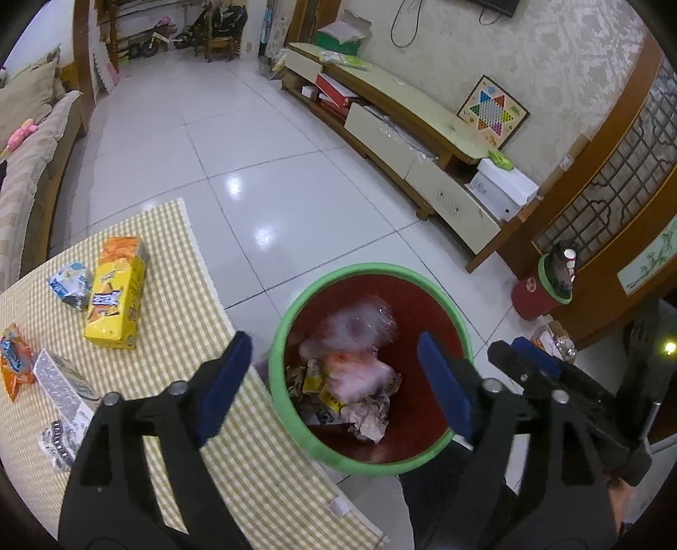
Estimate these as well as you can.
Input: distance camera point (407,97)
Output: 104.1 cm
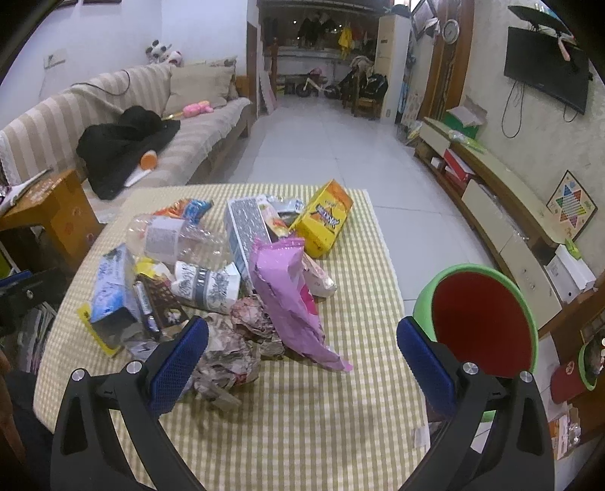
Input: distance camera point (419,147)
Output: 172.2 cm
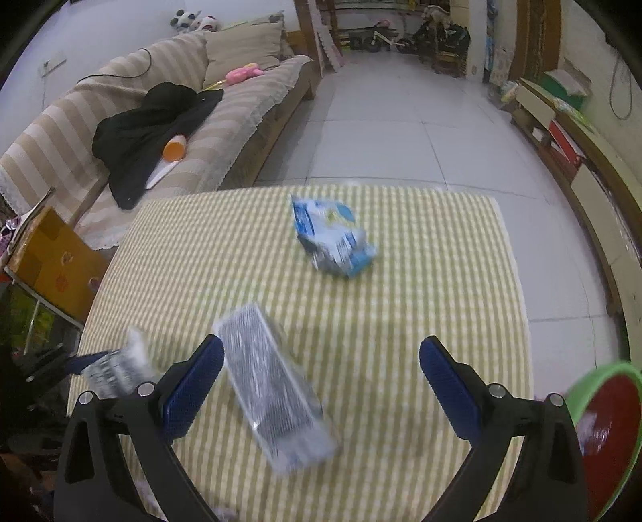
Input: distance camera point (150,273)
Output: 25.6 cm
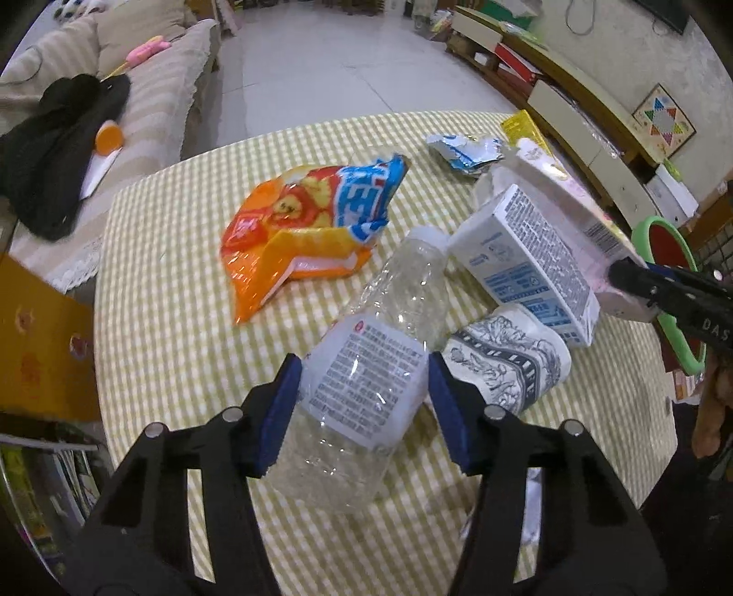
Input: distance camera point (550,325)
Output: 15.0 cm
